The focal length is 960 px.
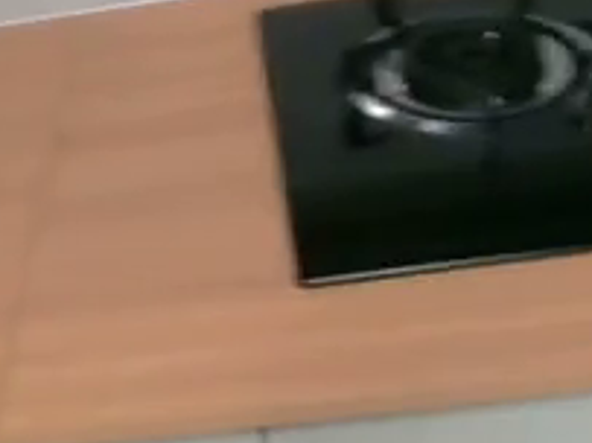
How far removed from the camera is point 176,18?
38.32 inches

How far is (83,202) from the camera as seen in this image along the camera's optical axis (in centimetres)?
73.3

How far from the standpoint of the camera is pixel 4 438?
57.6 cm

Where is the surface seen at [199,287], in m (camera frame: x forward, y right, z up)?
(0.650, -0.067, -0.044)

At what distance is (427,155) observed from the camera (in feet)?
2.43

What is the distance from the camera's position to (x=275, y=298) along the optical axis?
0.64 m

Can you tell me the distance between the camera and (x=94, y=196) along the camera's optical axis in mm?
739

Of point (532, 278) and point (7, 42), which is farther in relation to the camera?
point (7, 42)

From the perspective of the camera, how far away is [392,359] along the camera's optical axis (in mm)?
599

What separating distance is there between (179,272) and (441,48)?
326mm

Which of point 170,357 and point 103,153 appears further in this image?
point 103,153

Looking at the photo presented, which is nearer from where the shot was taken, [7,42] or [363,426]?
[363,426]

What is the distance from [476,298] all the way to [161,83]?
1.243 ft

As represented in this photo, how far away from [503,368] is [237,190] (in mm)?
237

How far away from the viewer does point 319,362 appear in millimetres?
600

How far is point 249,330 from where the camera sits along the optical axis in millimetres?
617

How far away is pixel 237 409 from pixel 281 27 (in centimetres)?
44.3

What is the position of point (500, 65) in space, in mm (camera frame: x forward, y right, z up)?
(814, 167, 131)

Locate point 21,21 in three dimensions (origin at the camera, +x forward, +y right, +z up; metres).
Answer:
(1.025, -0.308, 0.223)

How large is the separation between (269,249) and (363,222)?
0.07 m

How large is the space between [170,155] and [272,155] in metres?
0.08
